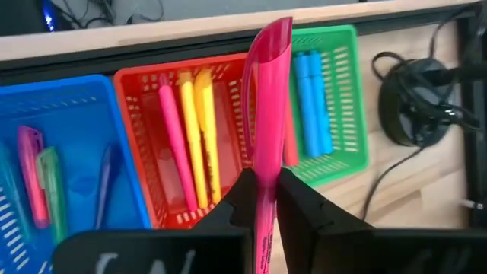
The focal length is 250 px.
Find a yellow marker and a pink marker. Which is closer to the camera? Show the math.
Yellow marker: at (185, 75), depth ≈ 20.0 cm
Pink marker: at (269, 52), depth ≈ 8.3 cm
Compare the depths: 8.3 < 20.0
Closer to the camera: pink marker
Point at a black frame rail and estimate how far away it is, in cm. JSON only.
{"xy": [102, 61], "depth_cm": 20.9}
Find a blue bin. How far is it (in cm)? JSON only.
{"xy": [66, 106], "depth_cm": 20.5}
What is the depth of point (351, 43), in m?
0.25
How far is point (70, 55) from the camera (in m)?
0.20
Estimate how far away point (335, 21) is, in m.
0.29
